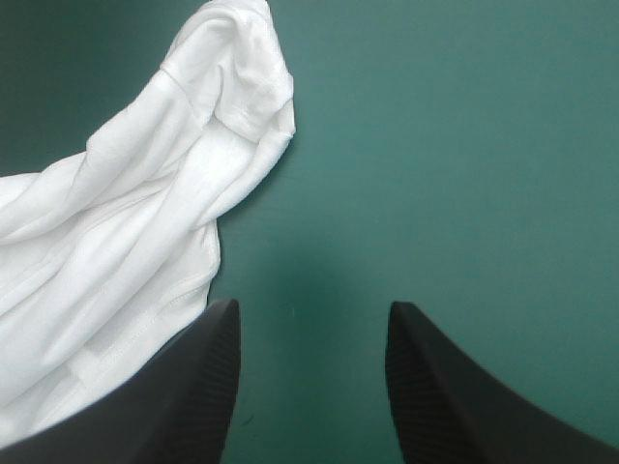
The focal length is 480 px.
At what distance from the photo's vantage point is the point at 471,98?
0.332 meters

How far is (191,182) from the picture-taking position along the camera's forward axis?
305 mm

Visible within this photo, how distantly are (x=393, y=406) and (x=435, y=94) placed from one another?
10.27 inches

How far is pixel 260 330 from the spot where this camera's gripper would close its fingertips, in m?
0.199

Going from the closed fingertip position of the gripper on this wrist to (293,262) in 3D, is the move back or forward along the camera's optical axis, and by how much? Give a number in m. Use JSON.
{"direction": "forward", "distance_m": 0.196}

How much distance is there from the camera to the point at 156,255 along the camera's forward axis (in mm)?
303

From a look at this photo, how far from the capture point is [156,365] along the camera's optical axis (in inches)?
3.43

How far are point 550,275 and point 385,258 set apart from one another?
4.31 inches

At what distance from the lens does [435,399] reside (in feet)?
0.272

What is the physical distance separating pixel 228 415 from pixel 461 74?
292mm

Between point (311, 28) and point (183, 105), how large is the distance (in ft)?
0.360

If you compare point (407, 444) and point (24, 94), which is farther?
point (24, 94)

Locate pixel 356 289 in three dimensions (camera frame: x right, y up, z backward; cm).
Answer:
(3.2, -5.3, -31.7)

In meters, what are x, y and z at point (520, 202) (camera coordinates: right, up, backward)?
(0.143, 0.005, -0.325)

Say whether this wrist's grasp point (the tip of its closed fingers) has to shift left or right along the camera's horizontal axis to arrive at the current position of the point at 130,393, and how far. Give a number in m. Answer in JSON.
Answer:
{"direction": "left", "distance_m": 0.030}

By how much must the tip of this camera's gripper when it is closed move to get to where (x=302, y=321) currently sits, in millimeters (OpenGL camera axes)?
(-5, -41, -191)

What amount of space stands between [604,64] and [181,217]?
30.8cm

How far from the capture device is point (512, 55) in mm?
336

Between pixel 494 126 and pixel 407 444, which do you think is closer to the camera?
pixel 407 444

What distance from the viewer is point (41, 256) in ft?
1.010

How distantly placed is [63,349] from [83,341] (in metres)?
0.012

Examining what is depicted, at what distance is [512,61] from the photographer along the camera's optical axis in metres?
0.336

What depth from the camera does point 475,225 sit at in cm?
32.2

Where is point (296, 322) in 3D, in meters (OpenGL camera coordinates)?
(-0.008, -0.074, -0.314)
